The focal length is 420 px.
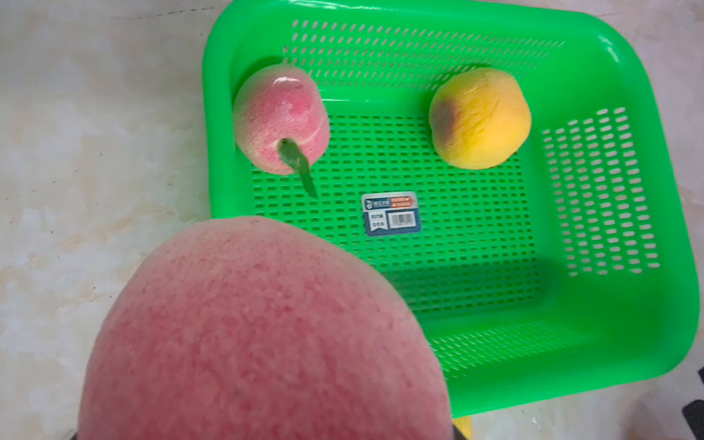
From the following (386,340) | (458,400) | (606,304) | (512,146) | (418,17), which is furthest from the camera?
(606,304)

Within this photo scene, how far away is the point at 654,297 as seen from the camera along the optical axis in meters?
0.391

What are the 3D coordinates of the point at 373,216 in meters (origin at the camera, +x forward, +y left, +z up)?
(0.365, -0.014, 0.003)

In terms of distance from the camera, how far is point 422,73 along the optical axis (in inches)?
14.52

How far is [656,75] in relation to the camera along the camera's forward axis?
0.554 metres

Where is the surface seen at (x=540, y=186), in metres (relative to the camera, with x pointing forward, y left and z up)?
(0.454, -0.173, 0.031)

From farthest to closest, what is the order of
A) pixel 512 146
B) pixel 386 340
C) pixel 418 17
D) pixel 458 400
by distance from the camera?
pixel 512 146, pixel 418 17, pixel 458 400, pixel 386 340

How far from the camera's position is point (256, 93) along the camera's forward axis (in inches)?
10.56

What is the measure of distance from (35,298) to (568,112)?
472mm

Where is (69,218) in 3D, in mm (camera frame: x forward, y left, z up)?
(261, 200, 1)

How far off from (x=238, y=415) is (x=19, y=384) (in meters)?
0.274

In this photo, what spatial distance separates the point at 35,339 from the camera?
0.243 m

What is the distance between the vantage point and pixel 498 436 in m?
0.396

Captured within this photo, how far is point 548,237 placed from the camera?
448 mm

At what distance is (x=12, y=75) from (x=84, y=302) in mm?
164

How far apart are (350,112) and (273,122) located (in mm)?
115

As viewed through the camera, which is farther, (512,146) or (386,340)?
(512,146)

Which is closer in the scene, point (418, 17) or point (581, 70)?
point (418, 17)

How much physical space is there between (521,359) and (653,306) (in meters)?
0.134

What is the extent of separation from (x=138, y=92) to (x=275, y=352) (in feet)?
0.974

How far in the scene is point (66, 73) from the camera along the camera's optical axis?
27.3cm

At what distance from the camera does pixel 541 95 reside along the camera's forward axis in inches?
17.55

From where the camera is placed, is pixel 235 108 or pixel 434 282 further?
pixel 434 282
